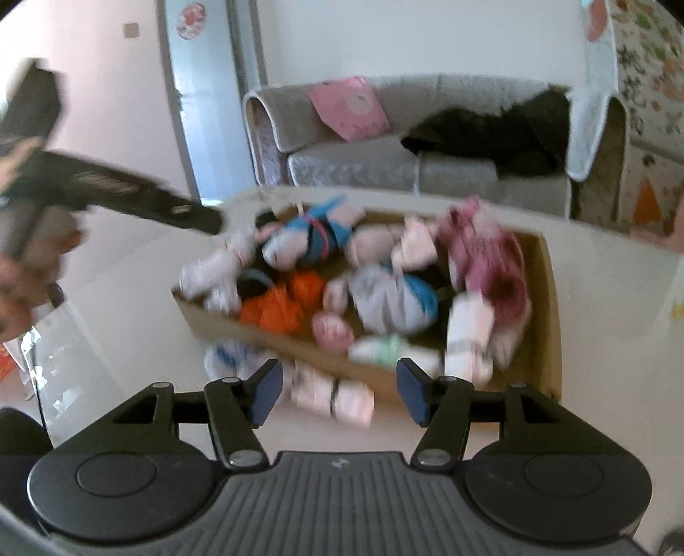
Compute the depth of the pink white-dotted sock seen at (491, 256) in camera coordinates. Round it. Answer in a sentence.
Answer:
The pink white-dotted sock seen at (491, 256) has a depth from the camera of 21 cm.
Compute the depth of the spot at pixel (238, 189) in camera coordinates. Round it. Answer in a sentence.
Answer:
The spot at pixel (238, 189) has a depth from the camera of 228 cm.
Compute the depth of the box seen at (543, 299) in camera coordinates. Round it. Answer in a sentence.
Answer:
The box seen at (543, 299) has a depth from the camera of 22 cm.
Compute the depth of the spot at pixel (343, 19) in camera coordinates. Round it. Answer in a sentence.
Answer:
The spot at pixel (343, 19) has a depth from the camera of 137 cm.
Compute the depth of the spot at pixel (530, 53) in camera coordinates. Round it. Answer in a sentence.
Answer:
The spot at pixel (530, 53) has a depth from the camera of 106 cm.
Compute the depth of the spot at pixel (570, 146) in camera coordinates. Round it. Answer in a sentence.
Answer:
The spot at pixel (570, 146) has a depth from the camera of 80 cm.
